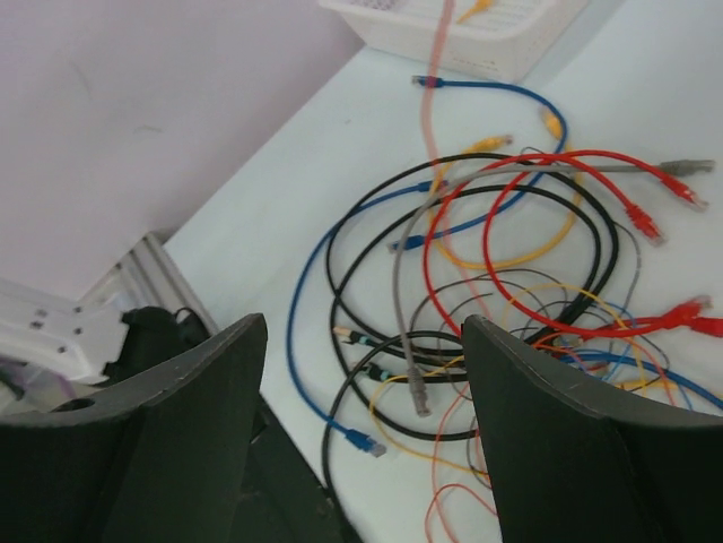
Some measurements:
How far is the surface at x=481, y=335 located from the surface at x=489, y=434? In inches, please. 1.1 inches
Give me the depth of the surface at x=295, y=261. In inches, please. 21.8 inches
Give me the direct distance from the surface at x=295, y=261 to the surface at x=116, y=296. In inches, please. 12.4 inches
Can you tell how much farther the camera is from the surface at x=305, y=199 than from the surface at x=481, y=335? In inches, please. 18.5 inches
Depth reading at the surface at x=489, y=434? In inches, please. 4.6 inches
I want to know how far the surface at x=144, y=439 is from the camera. In inches, please. 2.7 inches
How much more distant from the viewpoint is the surface at x=116, y=296 than the surface at x=24, y=108? In inches, please. 5.4 inches
The surface at x=305, y=199 to the surface at x=24, y=108, how far? In inches, please. 13.9 inches
